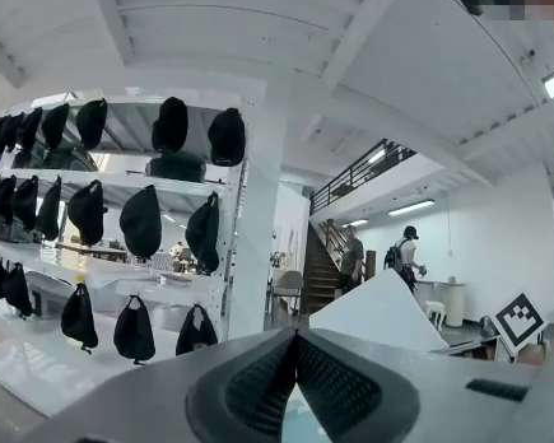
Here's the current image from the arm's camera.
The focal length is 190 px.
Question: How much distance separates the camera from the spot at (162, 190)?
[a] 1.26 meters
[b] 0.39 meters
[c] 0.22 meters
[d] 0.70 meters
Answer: [d] 0.70 meters

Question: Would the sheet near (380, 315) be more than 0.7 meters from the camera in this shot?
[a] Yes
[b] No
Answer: [b] No

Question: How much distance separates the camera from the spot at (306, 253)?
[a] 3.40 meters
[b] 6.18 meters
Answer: [a] 3.40 meters

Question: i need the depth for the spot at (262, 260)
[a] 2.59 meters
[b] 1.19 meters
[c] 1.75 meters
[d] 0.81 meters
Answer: [b] 1.19 meters

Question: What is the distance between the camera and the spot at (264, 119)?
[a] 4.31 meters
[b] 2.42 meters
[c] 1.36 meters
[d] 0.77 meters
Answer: [c] 1.36 meters

